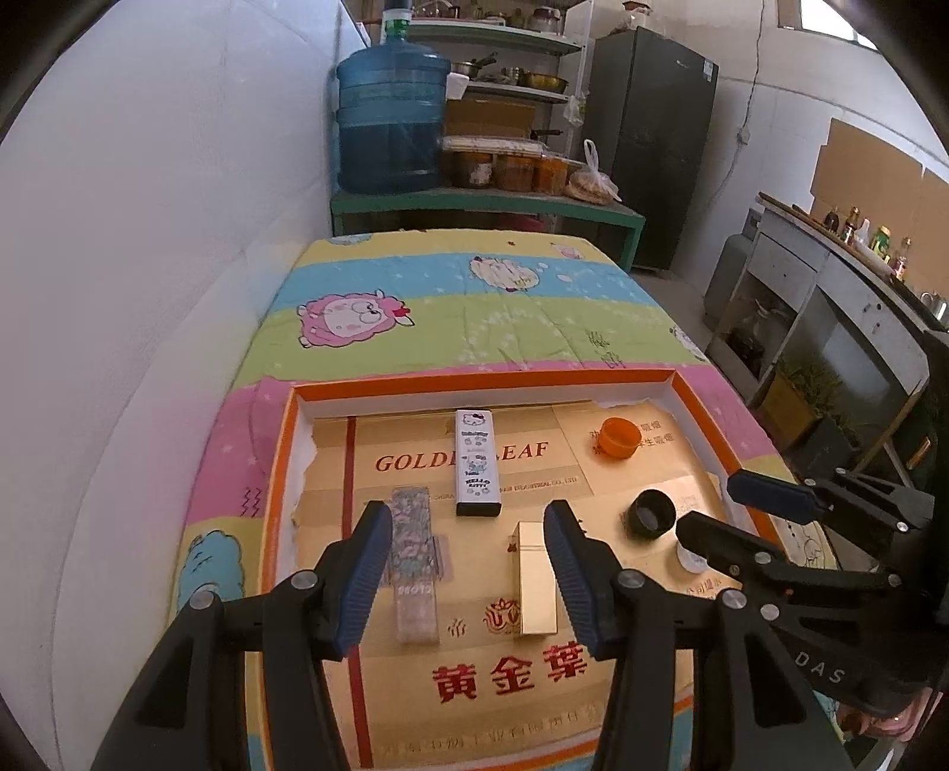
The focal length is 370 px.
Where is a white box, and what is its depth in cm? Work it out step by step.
Location: (477, 462)
Opposite edges: (455, 463), (497, 463)
Size in pixels = 497 - 455 = 42 px
Physical size ≈ 2.5 cm
Distance from the camera = focal length × physical size / size in pixels = 370 × 2.5 / 42 = 22.0 cm
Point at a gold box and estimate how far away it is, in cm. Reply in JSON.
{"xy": [536, 578], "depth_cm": 16.3}
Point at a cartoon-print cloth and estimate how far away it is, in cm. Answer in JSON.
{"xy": [474, 319], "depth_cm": 35.5}
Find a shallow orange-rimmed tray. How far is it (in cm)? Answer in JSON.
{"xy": [280, 493], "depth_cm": 17.9}
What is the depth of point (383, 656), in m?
0.145
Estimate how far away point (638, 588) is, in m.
0.072
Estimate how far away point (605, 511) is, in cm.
20.9
